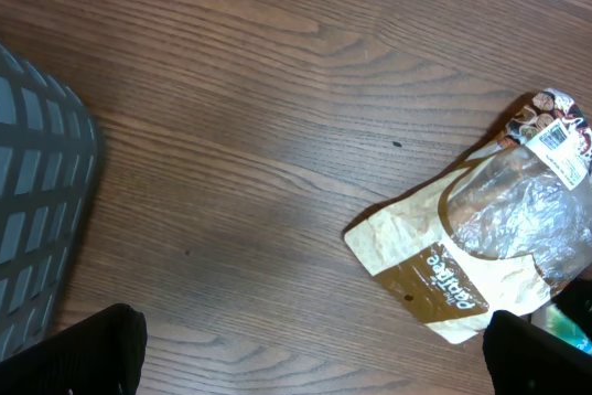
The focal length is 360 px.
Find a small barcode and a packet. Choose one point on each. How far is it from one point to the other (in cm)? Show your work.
Small barcode: at (555, 137), depth ≈ 28.8 cm
Packet: at (476, 247), depth ≈ 28.0 cm
Gap across the image ≈ 11.2 cm
Depth gap = 28.8 - 28.0 = 0.8 cm
Total distance = √(gap across the image² + depth gap²) = √(11.2² + 0.8²) = 11.2 cm
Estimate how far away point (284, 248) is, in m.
0.314
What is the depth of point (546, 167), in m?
0.286
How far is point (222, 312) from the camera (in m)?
0.313
